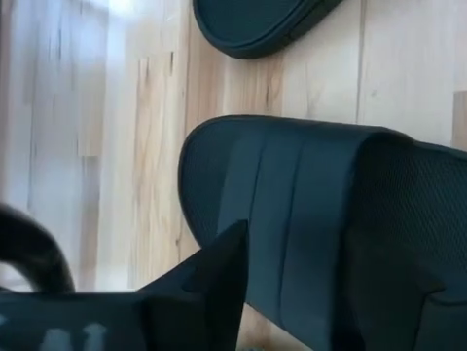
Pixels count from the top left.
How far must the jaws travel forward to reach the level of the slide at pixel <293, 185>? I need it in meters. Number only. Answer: 0.013
